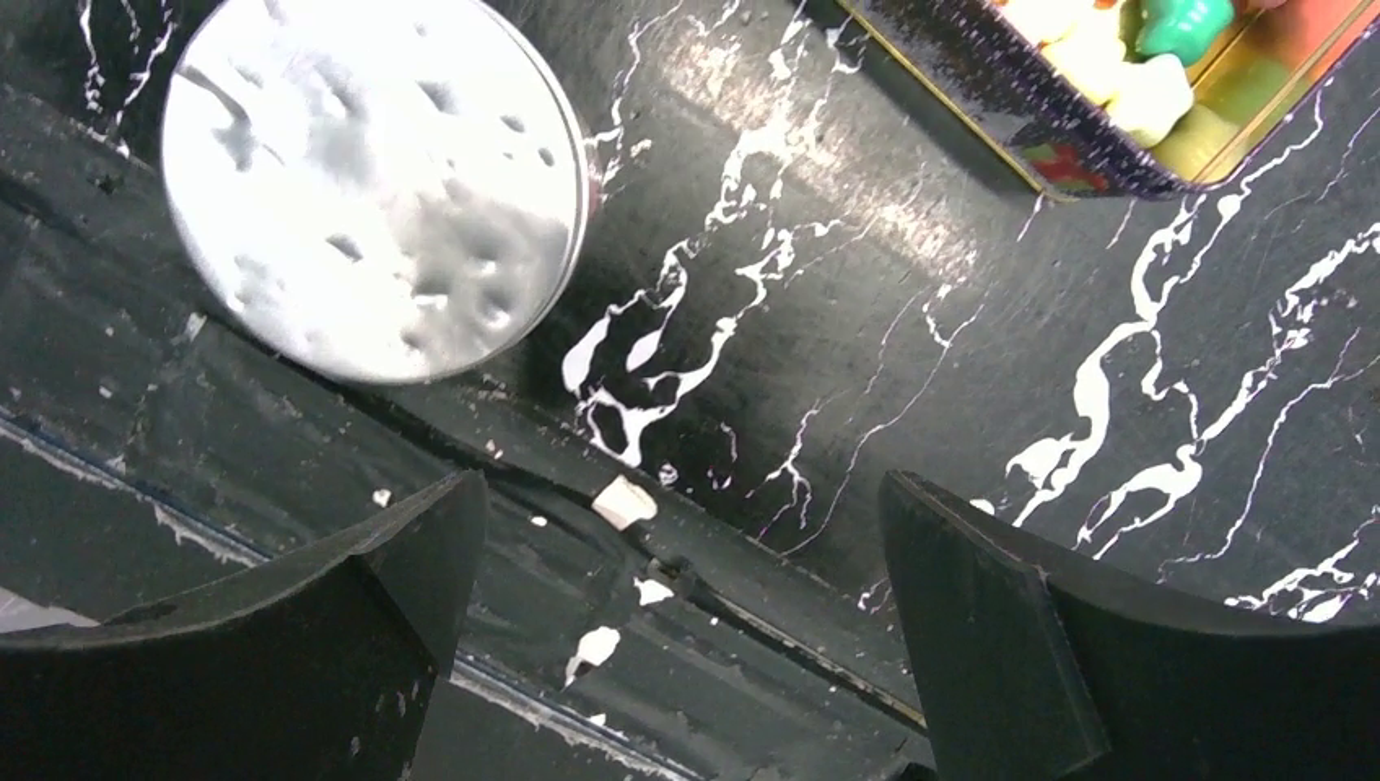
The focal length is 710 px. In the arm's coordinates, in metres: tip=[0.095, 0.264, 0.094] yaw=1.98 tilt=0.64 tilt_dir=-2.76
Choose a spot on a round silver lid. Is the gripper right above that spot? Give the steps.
Round silver lid: pixel (376, 166)
Spot straight below the gripper: (677, 398)
Gap right in the picture ≈ -0.062 m
Gap up in the picture ≈ 0.066 m
Picture right, in the arm's axes = (cos(yaw), sin(yaw)) = (cos(1.98), sin(1.98)) = (-0.398, 0.917)
Picture up, in the arm's axes = (-sin(yaw), cos(yaw)) = (-0.917, -0.398)
Move = gap right × picture right + gap up × picture up = -0.062 × (-0.398, 0.917) + 0.066 × (-0.917, -0.398) = (-0.036, -0.083) m
New position = tip + move = (0.095, 0.264) + (-0.036, -0.083) = (0.059, 0.181) m
Length of the move = √((-0.036)² + (-0.083)²) = 0.090 m
Lined up (within 0.02 m)? 0.090 ≥ 0.02, so no
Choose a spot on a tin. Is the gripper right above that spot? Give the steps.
Tin: pixel (951, 39)
Spot straight below the gripper: (677, 398)
Gap right in the picture ≈ 0.067 m
Gap up in the picture ≈ 0.099 m
Picture right, in the arm's axes = (cos(yaw), sin(yaw)) = (cos(1.98), sin(1.98)) = (-0.398, 0.917)
Picture up, in the arm's axes = (-sin(yaw), cos(yaw)) = (-0.917, -0.398)
Move = gap right × picture right + gap up × picture up = 0.067 × (-0.398, 0.917) + 0.099 × (-0.917, -0.398) = (-0.117, 0.022) m
New position = tip + move = (0.095, 0.264) + (-0.117, 0.022) = (-0.022, 0.286) m
Length of the move = √((-0.117)² + 0.022²) = 0.119 m
Lined up (within 0.02 m)? 0.119 ≥ 0.02, so no
